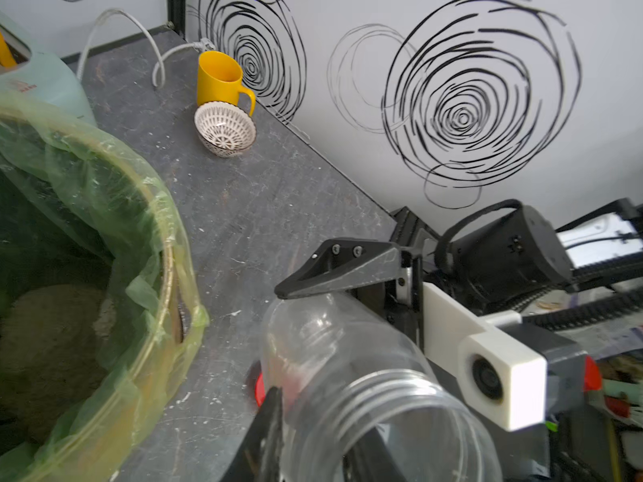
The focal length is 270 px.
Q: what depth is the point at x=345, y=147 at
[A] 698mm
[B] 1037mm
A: A
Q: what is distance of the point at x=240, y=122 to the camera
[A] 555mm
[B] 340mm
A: A
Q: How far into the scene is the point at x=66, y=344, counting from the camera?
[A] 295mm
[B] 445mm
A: A
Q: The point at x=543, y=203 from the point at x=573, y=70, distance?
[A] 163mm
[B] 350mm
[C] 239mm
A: C
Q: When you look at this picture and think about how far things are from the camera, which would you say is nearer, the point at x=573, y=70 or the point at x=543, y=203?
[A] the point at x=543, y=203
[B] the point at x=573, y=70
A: B
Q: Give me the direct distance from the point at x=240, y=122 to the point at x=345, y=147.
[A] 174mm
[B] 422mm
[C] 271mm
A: C
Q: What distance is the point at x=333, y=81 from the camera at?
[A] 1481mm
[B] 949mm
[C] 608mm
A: C
